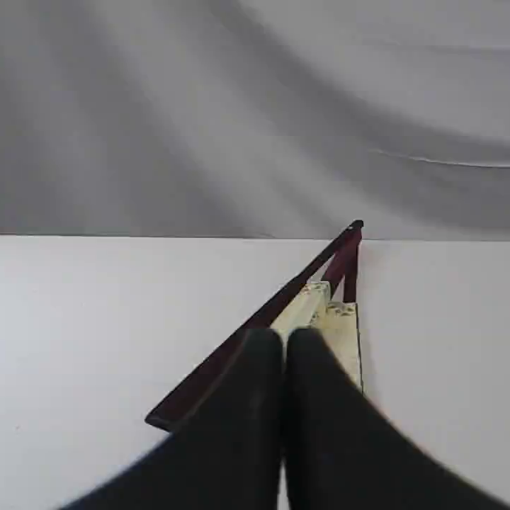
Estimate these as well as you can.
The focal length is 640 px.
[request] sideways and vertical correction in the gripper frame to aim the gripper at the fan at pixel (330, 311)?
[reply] right: 4.4 cm, then down: 19.2 cm
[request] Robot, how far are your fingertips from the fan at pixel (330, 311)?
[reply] 44.0 cm
